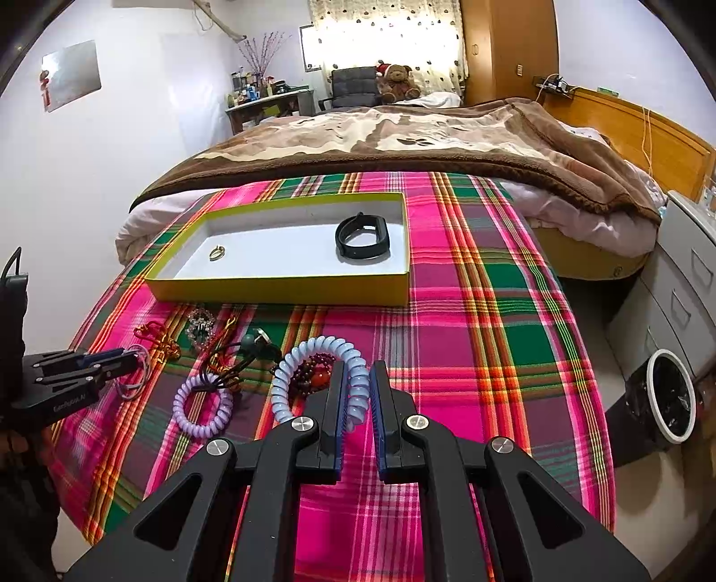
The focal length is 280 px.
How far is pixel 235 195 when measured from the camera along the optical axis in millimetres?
444

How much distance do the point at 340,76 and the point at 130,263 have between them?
2.510m

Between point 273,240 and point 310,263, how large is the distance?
0.240 ft

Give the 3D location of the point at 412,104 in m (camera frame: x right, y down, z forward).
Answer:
(0.474, -1.638, 1.835)

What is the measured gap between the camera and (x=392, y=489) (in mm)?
123

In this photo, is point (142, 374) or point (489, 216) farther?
point (489, 216)

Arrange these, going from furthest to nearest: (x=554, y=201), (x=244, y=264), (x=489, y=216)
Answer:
(x=554, y=201)
(x=489, y=216)
(x=244, y=264)

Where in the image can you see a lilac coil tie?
[203,405]

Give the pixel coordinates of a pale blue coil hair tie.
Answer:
(308, 358)

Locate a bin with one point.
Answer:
[671,394]

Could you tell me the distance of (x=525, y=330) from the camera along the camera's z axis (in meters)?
0.185

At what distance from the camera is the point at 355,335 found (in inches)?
7.99

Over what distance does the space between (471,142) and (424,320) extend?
0.954 metres

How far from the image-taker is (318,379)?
16.4 centimetres

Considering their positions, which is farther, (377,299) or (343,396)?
(377,299)

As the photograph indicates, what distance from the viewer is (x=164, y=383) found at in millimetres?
182

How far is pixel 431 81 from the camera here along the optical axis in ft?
6.018

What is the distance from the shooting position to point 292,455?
6.2 cm

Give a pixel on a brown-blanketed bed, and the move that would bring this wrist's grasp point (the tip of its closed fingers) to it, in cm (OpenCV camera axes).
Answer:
(402,134), offset (17.7, -66.5, 76.7)

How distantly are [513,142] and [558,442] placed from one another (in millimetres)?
1158

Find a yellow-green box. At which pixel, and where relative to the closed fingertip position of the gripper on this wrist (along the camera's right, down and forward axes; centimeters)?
[277, 288], offset (-6.4, -4.6, 8.7)

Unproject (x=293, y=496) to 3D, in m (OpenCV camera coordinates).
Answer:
(-0.014, 0.044, 0.050)
